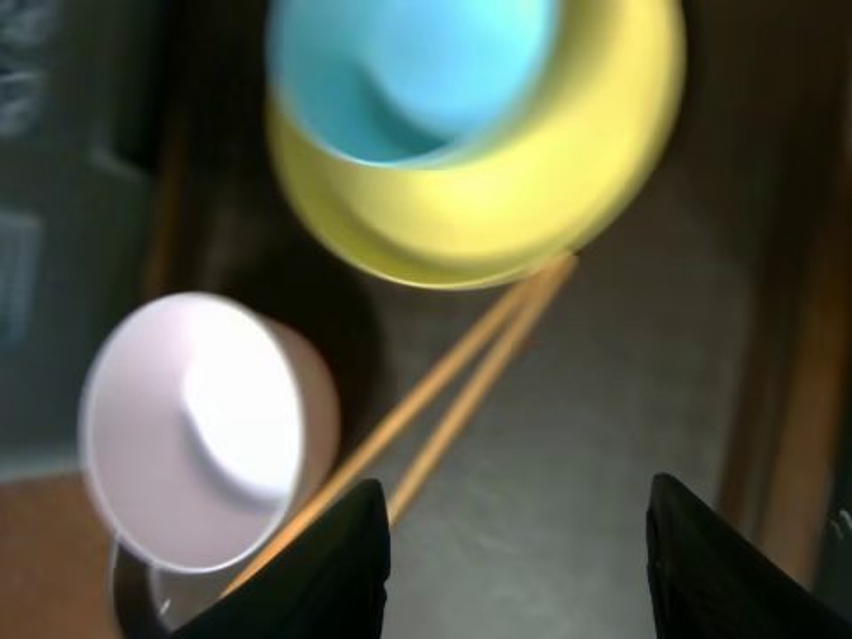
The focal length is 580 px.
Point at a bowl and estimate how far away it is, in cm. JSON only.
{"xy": [402, 73], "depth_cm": 27.3}
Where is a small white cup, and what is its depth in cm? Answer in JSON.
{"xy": [210, 428], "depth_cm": 29.7}
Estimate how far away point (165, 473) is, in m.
0.279
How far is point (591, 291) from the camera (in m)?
0.246
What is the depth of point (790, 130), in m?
0.225
